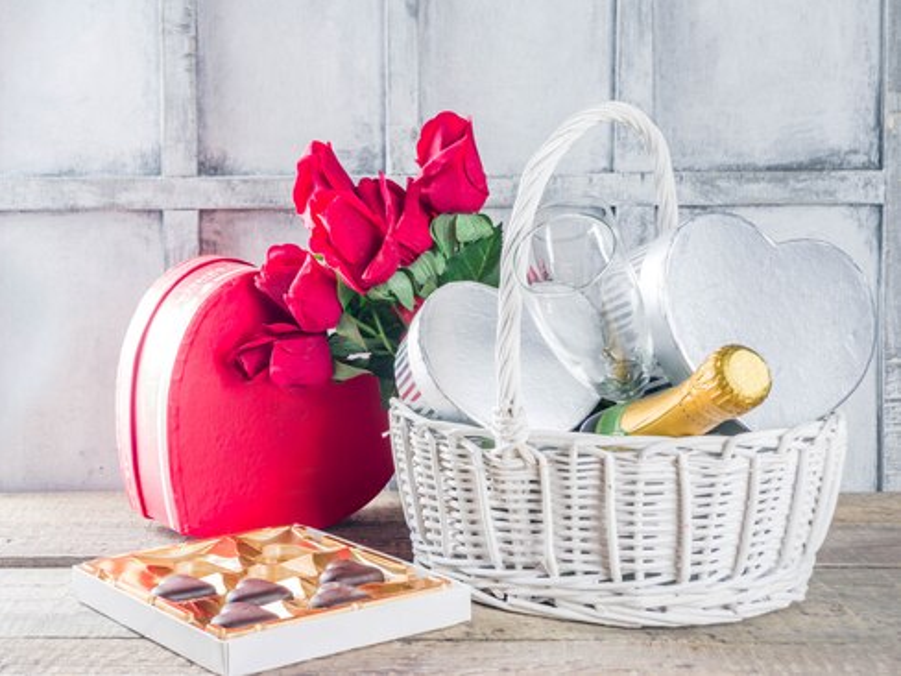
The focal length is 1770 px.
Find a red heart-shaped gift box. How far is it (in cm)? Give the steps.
Position in the image: (235, 420)
Opposite edges: (132, 320), (346, 516)
Size in pixels = √((346 - 132)² + (516 - 320)²) = 290 px
Actual size ≈ 21.5 cm
Depth = focal length × actual size / size in pixels = 1770 × 21.5 / 290 = 131.2 cm
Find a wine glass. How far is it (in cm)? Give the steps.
Position in the image: (586, 298)
Opposite edges: (551, 205), (626, 399)
Size in pixels = √((626 - 551)² + (399 - 205)²) = 208 px
Actual size ≈ 13.3 cm
Depth = focal length × actual size / size in pixels = 1770 × 13.3 / 208 = 113.2 cm
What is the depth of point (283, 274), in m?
1.29
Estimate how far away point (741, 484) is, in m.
1.10
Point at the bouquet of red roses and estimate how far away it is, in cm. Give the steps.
Position in the image: (373, 261)
Opposite edges: (255, 375), (473, 139)
Size in pixels = √((473 - 255)² + (375 - 139)²) = 321 px
Actual size ≈ 22.7 cm
Depth = focal length × actual size / size in pixels = 1770 × 22.7 / 321 = 125.2 cm
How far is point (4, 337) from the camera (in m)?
1.53
